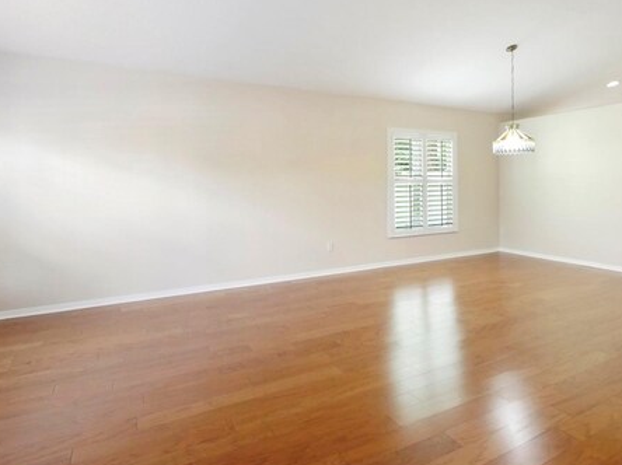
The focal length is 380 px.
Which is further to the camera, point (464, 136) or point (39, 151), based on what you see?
point (464, 136)

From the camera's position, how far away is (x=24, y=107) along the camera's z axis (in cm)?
392

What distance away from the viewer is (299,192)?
510cm

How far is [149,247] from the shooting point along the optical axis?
4.51 m

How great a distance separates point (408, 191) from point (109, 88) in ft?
13.6

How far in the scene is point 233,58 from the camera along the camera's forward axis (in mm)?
4066

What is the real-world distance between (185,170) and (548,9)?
4.33 meters

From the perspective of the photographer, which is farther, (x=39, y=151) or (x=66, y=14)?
(x=39, y=151)

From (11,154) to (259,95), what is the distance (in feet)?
8.46

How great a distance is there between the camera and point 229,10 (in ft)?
10.7

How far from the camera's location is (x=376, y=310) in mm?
3820

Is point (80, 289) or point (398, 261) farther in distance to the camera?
point (398, 261)

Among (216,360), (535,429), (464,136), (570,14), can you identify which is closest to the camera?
(535,429)

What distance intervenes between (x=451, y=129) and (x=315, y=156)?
8.56 ft

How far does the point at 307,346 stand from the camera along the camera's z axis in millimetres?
3068

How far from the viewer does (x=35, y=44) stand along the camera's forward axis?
3680mm

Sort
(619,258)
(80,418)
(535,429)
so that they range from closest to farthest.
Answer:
(535,429)
(80,418)
(619,258)

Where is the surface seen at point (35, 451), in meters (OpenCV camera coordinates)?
(-1.29, 1.02, 2.08)

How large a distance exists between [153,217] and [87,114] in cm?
126

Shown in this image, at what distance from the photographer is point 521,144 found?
3.74 metres

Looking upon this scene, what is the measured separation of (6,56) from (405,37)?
398 cm

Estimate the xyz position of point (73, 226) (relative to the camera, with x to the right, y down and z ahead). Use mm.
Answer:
(-2413, -101, 4192)

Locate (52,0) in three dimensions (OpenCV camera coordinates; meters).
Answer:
(-2.06, -1.88, 3.09)
